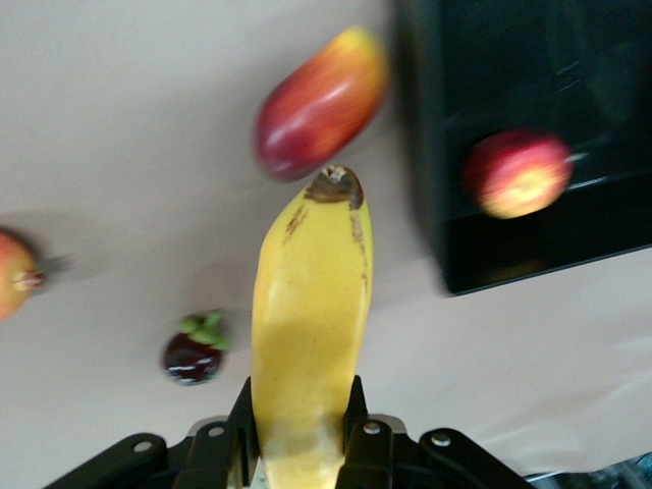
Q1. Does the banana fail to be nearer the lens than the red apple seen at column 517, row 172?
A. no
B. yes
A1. A. no

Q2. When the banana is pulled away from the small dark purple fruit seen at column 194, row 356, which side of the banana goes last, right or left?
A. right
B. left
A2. B. left

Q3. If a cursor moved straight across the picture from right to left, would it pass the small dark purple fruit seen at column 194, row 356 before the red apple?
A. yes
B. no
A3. B. no

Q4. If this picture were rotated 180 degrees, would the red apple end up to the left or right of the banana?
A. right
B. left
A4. B. left

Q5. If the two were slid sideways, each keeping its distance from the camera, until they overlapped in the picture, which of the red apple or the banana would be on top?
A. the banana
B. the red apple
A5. A. the banana

